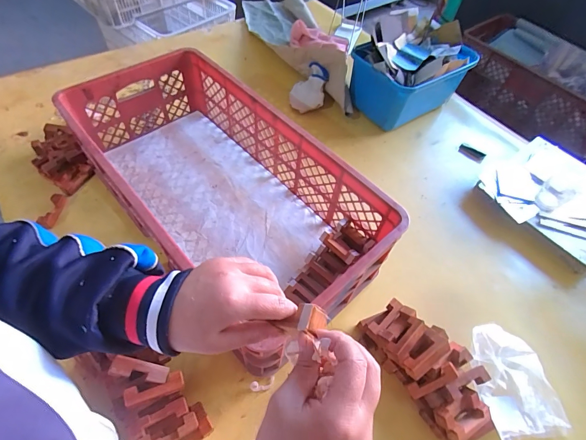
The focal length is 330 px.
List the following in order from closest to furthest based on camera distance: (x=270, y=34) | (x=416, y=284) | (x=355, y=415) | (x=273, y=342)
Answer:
(x=355, y=415) < (x=273, y=342) < (x=416, y=284) < (x=270, y=34)

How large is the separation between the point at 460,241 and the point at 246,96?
1.850 ft

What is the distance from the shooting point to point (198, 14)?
5.116ft

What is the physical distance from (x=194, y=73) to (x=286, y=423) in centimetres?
78.8

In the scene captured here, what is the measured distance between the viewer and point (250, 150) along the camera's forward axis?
796mm

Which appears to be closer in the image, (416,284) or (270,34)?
(416,284)

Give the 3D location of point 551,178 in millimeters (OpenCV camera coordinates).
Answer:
(584, -93, 736)

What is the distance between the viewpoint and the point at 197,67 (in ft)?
2.521

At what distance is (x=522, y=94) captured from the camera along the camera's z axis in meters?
1.178

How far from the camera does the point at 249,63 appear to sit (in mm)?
1033

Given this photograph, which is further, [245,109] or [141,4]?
[141,4]

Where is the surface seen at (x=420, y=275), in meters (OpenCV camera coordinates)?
(0.272, 0.119, 0.698)

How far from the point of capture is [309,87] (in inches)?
35.75

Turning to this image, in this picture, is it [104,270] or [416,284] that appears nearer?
[104,270]

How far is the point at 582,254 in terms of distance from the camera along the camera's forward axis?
671 mm

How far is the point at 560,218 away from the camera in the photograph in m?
0.716

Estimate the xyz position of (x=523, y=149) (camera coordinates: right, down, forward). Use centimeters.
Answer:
(60.3, -18.4, 85.2)

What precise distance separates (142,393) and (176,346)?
10.61 inches

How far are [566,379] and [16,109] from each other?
4.453 feet

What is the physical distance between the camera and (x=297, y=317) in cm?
26.8

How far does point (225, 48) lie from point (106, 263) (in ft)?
3.368

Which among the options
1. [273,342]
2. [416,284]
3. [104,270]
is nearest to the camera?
[104,270]

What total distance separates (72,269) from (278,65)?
90.4 cm
